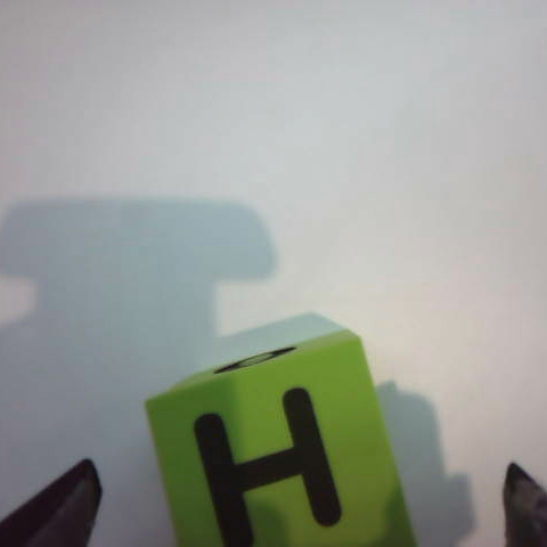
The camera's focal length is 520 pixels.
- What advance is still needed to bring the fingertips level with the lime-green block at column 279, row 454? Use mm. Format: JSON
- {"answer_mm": 17}
